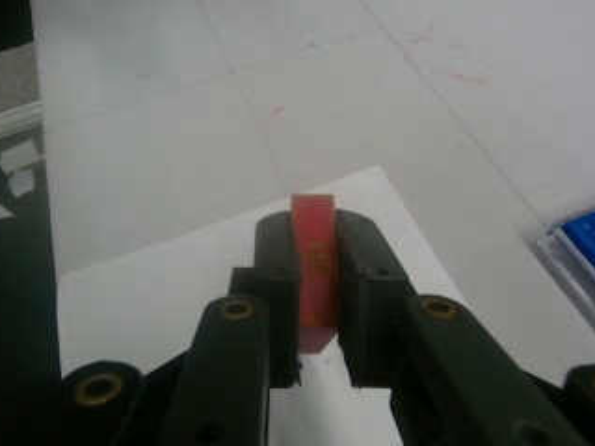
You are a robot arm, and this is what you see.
Q: So how far away from us is the spot at pixel (501, 268) in this picture?
A: 16.3 centimeters or so.
Q: So how far away from us is the spot at pixel (173, 60) in this picture?
A: 23.0 centimeters or so.
Q: So how far away from us is the spot at pixel (556, 257) in this picture?
A: 16.1 centimeters or so.
Q: So how far away from us is the spot at pixel (370, 223) in this picture?
A: 10.0 centimeters or so.
